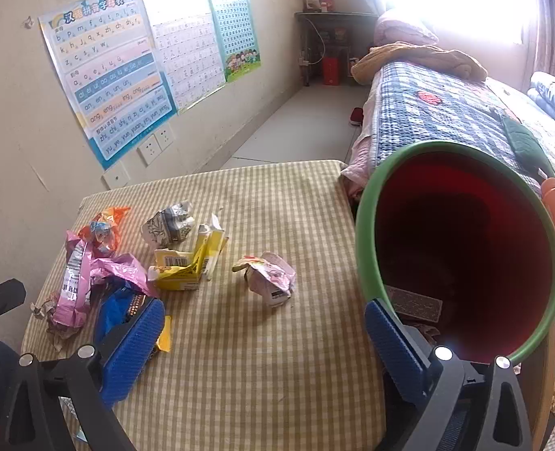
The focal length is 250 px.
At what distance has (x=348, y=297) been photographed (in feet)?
0.842

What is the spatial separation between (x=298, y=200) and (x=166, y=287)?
0.223m

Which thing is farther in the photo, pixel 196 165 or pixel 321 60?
pixel 321 60

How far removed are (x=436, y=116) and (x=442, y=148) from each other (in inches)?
13.42

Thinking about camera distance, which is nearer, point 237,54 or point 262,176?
point 262,176

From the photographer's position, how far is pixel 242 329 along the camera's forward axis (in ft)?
0.808

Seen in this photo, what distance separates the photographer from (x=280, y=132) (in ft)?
4.737

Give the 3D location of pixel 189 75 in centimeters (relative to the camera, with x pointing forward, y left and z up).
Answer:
(88.0, 36.6, 64.9)

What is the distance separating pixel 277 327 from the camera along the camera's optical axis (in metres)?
0.245

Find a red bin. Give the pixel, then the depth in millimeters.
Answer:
(466, 242), 307 millimeters

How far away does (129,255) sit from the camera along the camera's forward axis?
28.6 centimetres

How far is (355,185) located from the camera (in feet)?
1.187

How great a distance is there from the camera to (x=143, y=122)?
752mm

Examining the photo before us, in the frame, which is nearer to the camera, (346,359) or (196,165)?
(346,359)

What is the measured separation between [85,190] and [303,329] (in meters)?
0.759

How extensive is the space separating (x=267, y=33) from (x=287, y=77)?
0.463m

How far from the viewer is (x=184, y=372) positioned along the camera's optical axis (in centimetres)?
21.6

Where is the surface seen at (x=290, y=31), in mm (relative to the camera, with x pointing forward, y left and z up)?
(1577, -132, 1583)
